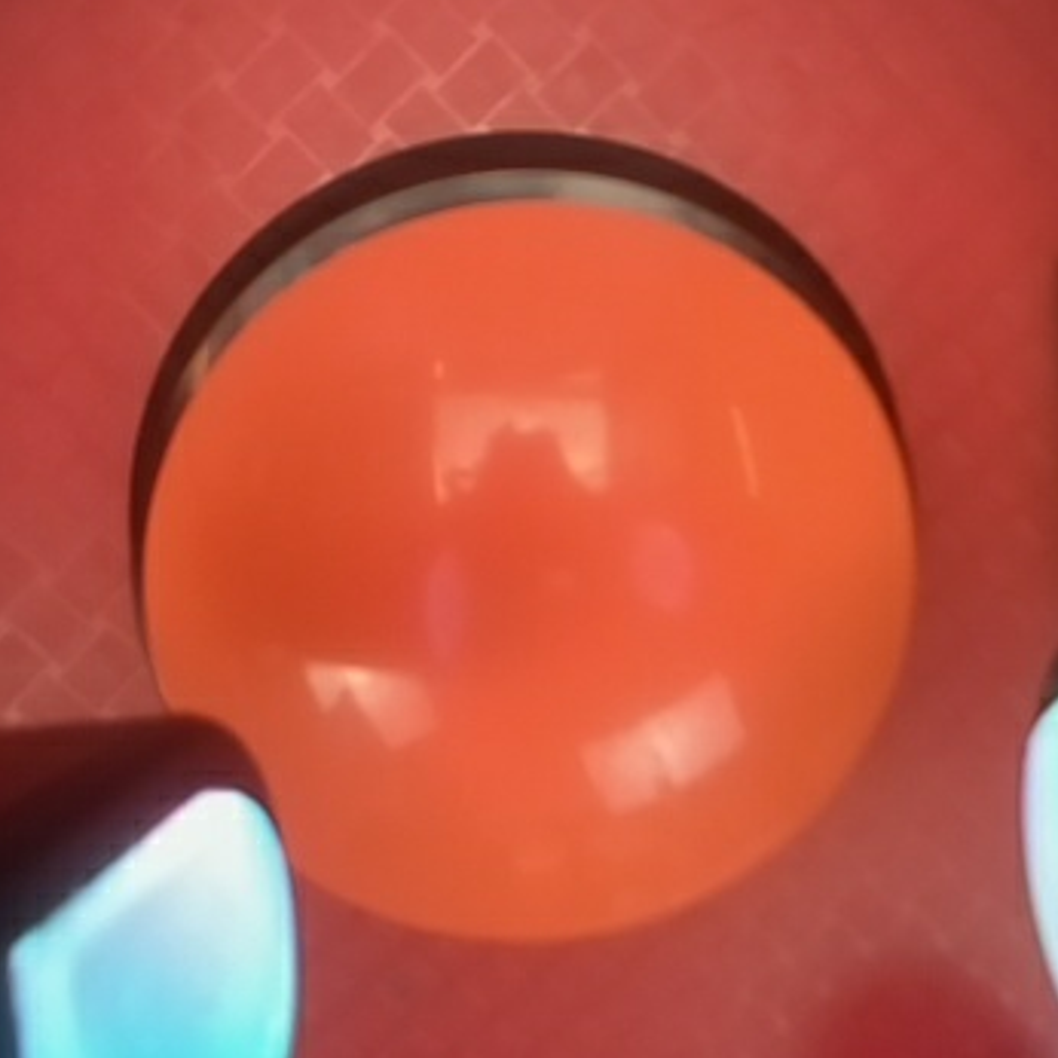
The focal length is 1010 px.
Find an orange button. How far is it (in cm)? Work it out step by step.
Pixel: (527, 585)
Edges: (312, 274), (766, 854)
Size in the image = sqrt((766 - 312)**2 + (854 - 274)**2) = 737 px
Physical size ~ 7.2 cm
Distance from the camera = focal length * physical size / size in the image = 1010 * 7.2 / 737 = 9.9 cm
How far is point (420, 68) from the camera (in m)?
0.118
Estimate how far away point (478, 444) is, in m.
0.091
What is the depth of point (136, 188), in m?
0.114
